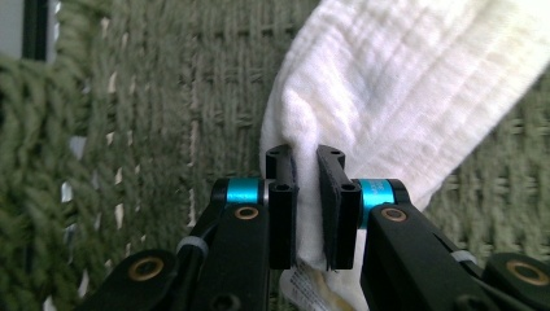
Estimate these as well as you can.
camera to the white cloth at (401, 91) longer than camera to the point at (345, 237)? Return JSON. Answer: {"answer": true}
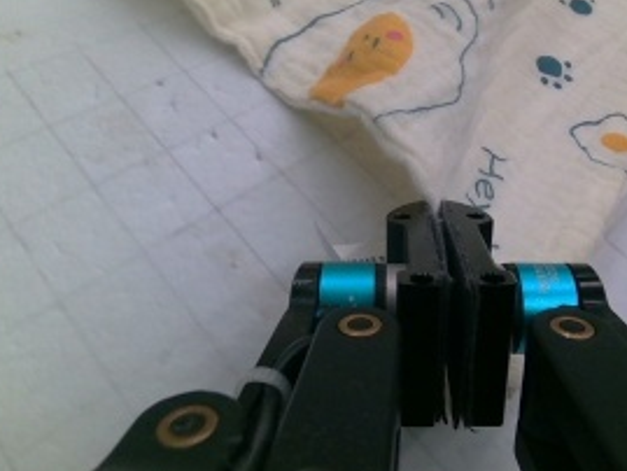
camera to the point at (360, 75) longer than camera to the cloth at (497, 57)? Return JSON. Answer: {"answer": false}
